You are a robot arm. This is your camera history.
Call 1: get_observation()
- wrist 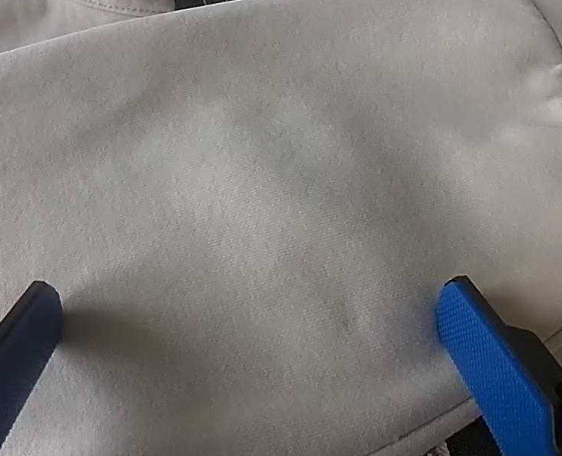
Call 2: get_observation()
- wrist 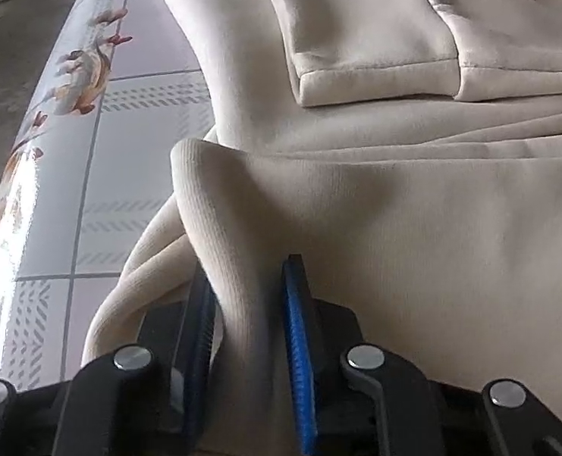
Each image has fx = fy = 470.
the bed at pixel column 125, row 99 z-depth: 18.5 cm
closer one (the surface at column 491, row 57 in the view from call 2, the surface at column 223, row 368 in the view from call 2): the surface at column 223, row 368 in the view from call 2
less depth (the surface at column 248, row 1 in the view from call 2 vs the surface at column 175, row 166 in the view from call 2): the surface at column 175, row 166 in the view from call 2
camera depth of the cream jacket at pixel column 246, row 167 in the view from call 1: 13.9 cm
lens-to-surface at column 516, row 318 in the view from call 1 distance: 11.7 cm
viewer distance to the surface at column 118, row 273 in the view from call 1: 12.0 cm
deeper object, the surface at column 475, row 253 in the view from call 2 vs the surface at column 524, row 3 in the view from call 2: the surface at column 524, row 3 in the view from call 2
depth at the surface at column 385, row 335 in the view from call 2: 11.9 cm
